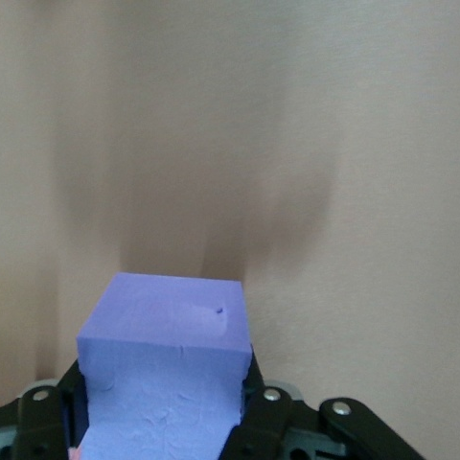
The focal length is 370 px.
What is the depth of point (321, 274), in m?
0.194
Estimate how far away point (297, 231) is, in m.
0.192
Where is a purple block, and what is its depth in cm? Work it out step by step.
Position in the image: (164, 342)
Endpoints: (80, 366), (248, 366)
Size in the image = 248 - 80 = 168 px
Actual size ≈ 5.7 cm
Distance = focal length · actual size / size in the image = 370 · 5.7 / 168 = 12.6 cm
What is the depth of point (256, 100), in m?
0.185
